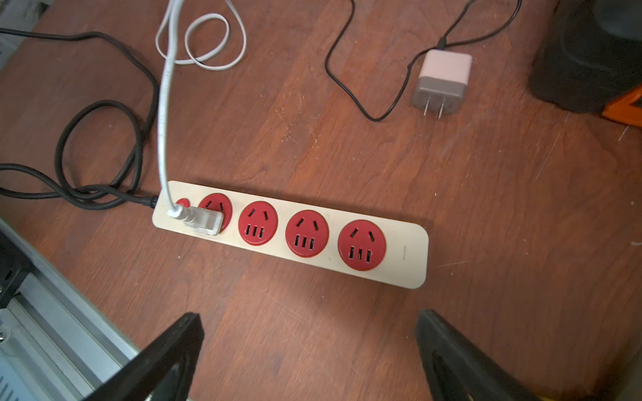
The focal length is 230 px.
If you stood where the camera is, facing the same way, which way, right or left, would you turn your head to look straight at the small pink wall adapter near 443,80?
right
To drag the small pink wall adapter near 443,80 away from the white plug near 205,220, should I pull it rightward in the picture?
yes
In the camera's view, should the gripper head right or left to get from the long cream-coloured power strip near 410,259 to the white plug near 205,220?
left
